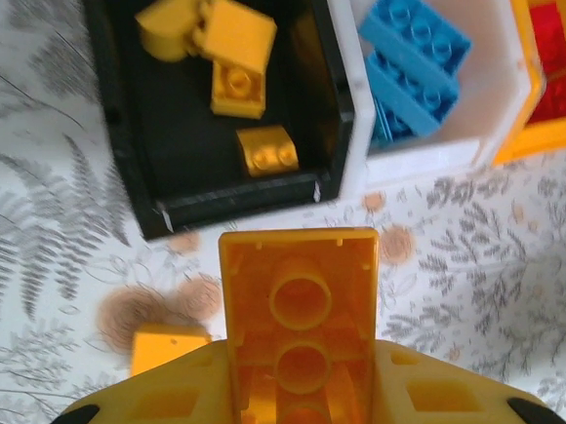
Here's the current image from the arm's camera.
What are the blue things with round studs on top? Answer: Toy building bricks
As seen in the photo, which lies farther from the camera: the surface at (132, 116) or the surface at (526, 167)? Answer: surface at (526, 167)
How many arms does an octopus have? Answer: An octopus has eight arms.
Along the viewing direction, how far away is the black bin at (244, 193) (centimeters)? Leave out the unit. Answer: 21.8
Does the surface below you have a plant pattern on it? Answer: Yes, it has leaves and ferns printed on a pale background.
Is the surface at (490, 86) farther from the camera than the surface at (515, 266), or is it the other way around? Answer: surface at (515, 266)
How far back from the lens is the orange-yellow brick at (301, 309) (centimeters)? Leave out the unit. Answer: 7.8
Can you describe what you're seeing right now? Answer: I see an orange-yellow toy brick held up close between my gripper's fingers, above a table with a leafy pattern and some bins of colourful toy bricks.
